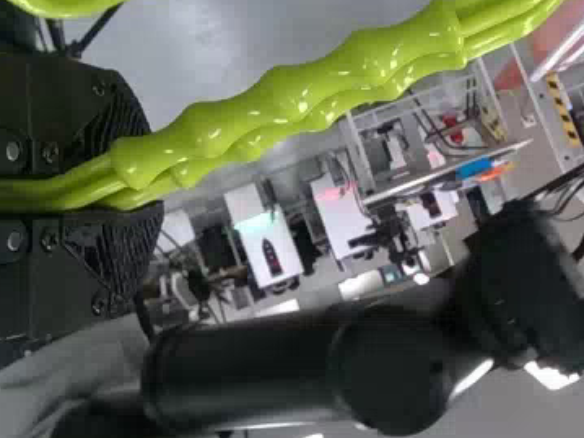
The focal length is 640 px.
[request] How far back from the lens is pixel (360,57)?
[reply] ~15.2 centimetres
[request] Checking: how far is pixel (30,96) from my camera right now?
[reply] ~17.1 centimetres
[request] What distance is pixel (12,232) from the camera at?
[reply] ~16.5 centimetres
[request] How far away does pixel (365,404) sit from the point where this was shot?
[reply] ~35.1 centimetres
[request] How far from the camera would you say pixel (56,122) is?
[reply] ~17.8 centimetres
